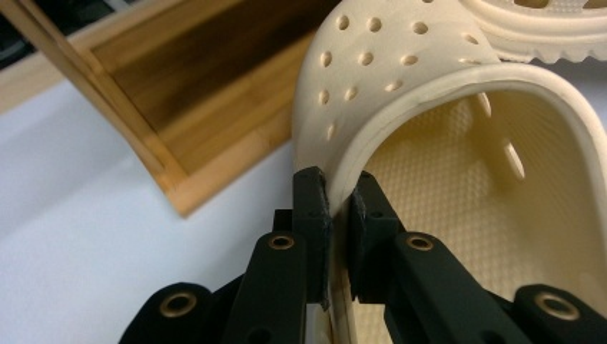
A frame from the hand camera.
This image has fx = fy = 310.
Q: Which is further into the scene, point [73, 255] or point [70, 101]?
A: point [70, 101]
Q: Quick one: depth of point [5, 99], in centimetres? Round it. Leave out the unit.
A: 28
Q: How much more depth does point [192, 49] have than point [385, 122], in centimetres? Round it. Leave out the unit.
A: 19
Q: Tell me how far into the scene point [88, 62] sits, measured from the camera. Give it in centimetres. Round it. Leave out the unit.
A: 28
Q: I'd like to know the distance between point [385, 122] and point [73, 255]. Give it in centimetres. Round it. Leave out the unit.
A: 22
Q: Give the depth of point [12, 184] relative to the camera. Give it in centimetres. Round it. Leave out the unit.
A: 23
